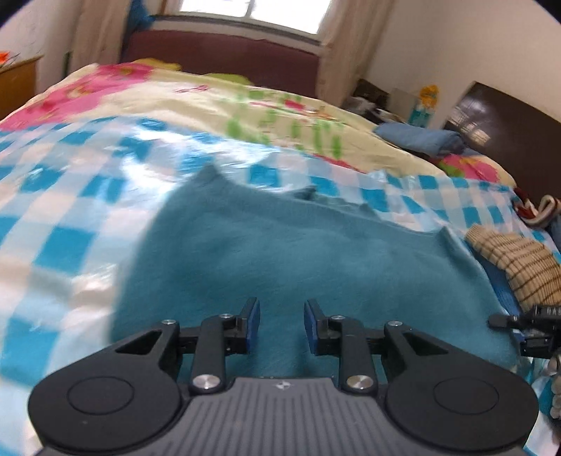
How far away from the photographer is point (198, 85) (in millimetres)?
825

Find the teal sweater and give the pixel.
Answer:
[281,253]

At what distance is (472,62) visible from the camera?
102.6cm

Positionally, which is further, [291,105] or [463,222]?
[291,105]

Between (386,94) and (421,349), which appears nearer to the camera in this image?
(421,349)

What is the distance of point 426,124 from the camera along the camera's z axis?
1545 millimetres

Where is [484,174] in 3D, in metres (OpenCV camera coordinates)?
(0.684, -0.236, 0.667)

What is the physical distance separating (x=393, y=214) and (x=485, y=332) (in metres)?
0.28

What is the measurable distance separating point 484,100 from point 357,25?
1089 millimetres

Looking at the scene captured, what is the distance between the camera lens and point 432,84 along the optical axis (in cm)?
141.8

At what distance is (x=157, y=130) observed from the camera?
406 millimetres

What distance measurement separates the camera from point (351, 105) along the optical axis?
1.77 metres

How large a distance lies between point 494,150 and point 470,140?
208 millimetres

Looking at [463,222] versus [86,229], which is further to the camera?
[463,222]

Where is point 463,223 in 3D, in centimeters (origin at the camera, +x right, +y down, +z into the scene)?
(44.7, -5.1, 53.5)

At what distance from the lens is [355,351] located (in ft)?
0.25

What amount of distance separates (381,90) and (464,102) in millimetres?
777

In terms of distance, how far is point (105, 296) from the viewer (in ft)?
0.57
